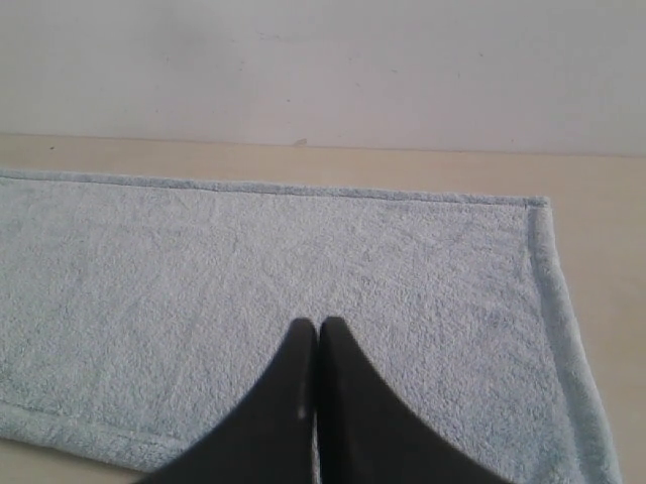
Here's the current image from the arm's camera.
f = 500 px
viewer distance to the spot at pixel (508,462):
0.288 m
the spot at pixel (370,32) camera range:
0.588 m
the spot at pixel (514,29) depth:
0.547 m
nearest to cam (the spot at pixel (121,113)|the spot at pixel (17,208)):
the spot at pixel (17,208)
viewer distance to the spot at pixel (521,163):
0.601 m
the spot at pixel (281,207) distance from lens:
0.555 m
